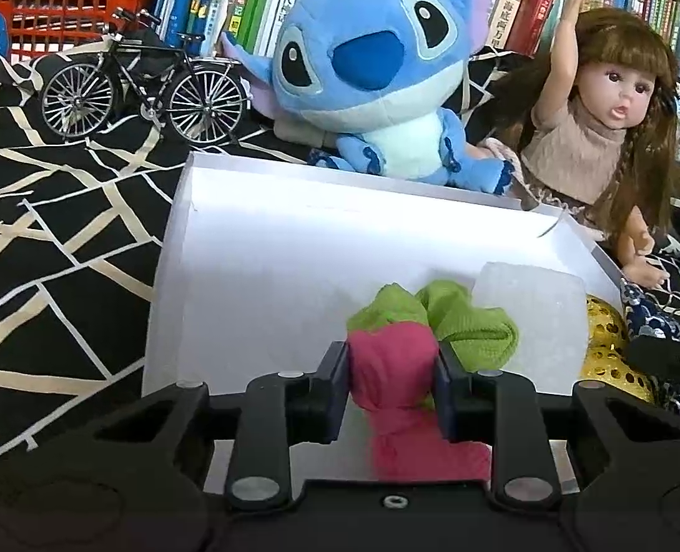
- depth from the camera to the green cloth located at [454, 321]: 171 millimetres.
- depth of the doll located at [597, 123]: 348 millimetres.
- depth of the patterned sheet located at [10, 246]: 217 millimetres.
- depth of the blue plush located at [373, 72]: 287 millimetres.
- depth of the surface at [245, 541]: 51 millimetres.
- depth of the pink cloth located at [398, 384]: 130 millimetres.
